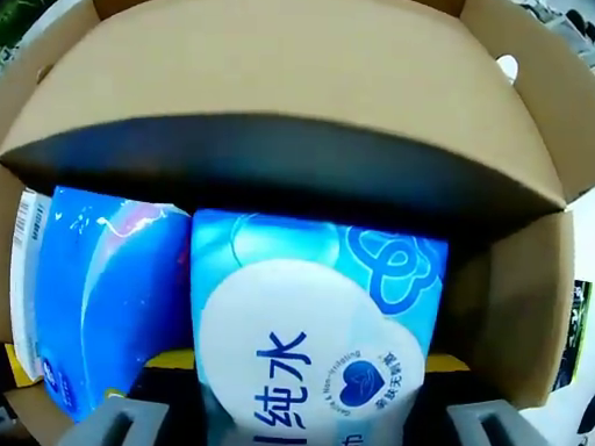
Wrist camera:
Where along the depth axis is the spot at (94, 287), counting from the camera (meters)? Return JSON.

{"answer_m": 0.064}

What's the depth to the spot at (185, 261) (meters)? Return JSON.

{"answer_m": 0.082}

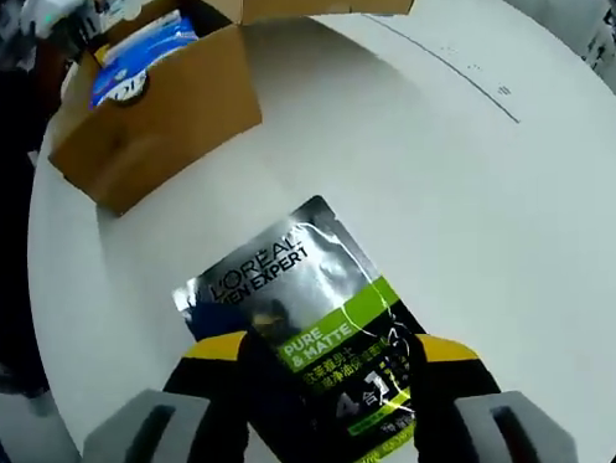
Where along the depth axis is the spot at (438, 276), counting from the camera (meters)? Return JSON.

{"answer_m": 0.151}

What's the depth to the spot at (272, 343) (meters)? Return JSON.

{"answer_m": 0.143}

